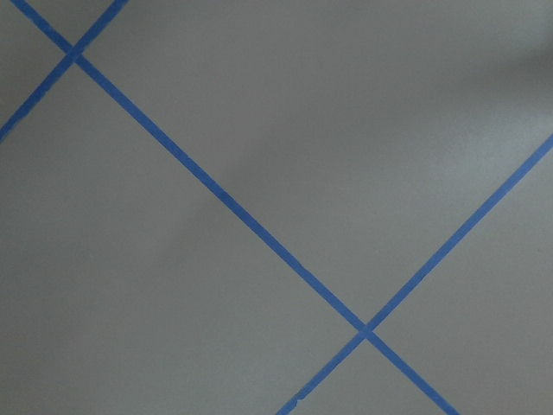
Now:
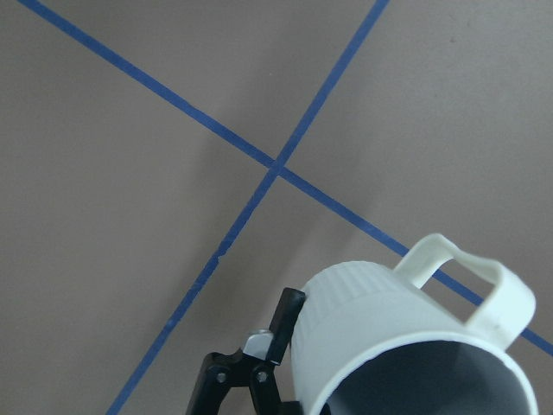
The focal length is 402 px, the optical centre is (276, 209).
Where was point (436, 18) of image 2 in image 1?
[530, 229]
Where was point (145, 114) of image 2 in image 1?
[260, 267]
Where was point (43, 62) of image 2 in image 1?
[179, 207]
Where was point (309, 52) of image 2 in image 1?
[415, 238]
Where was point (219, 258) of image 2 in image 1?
[298, 401]
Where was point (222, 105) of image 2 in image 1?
[329, 270]
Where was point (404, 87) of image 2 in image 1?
[491, 282]
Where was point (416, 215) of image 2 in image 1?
[479, 392]
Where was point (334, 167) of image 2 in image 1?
[416, 339]
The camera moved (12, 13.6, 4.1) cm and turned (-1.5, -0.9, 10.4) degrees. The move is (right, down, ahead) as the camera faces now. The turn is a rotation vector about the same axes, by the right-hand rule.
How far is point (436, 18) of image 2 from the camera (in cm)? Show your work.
Same point in image 1: (530, 229)
Lens distortion: small
With the camera's turn undone = (530, 229) rotated by (1.5, 0.9, -10.4) degrees = (538, 171)
Disparity in y = 171 - 18 = 153 px
Pixels from centre = 171 - 209 = -38 px
Depth = (focal length · move down - pixels from centre · move ahead) / disparity = (402 · 13.6 - (-38) · 4.1) / 153 = (5467.2 - (-155.8)) / 153 = 5623 / 153 = 36.8 cm
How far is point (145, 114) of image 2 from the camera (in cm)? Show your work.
Same point in image 1: (260, 267)
Lens distortion: small
With the camera's turn undone = (260, 267) rotated by (1.5, 0.9, -10.4) degrees = (276, 258)
Disparity in y = 258 - 114 = 144 px
Pixels from centre = 258 - 209 = 49 px
Depth = (focal length · move down - pixels from centre · move ahead) / disparity = (402 · 13.6 - 49 · 4.1) / 144 = (5467.2 - 200.9) / 144 = 5266.3 / 144 = 36.6 cm
